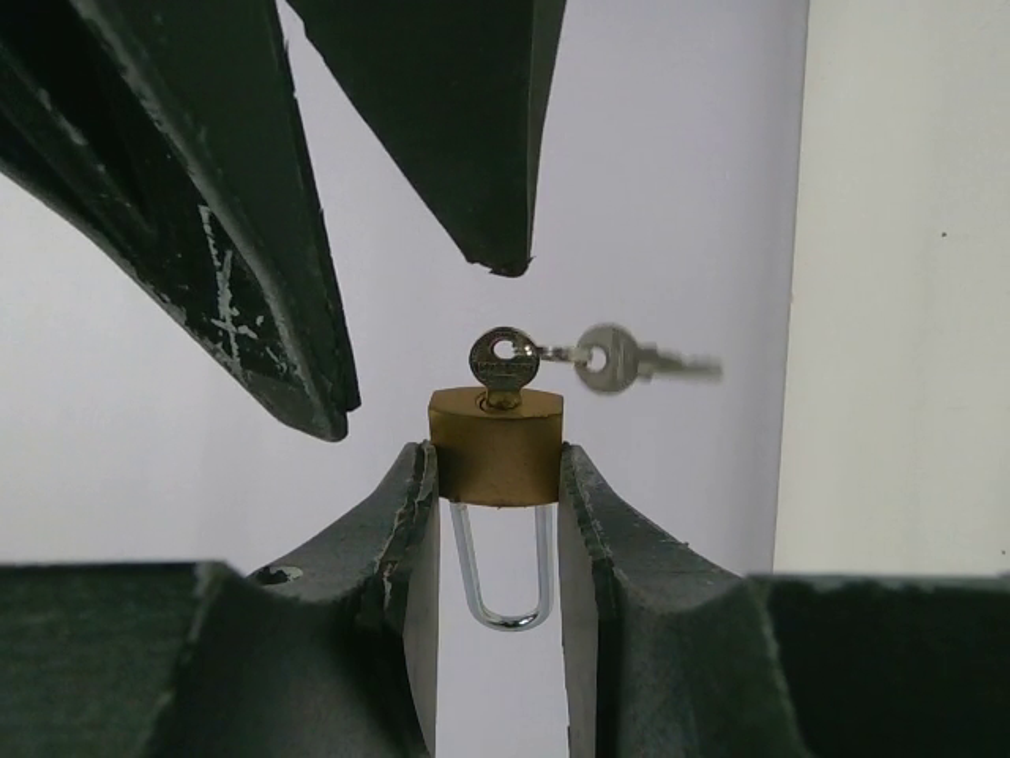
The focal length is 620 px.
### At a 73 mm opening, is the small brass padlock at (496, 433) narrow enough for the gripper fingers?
yes

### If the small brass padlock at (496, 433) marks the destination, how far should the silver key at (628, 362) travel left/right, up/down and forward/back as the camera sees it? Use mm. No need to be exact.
left 29 mm / down 15 mm / back 5 mm

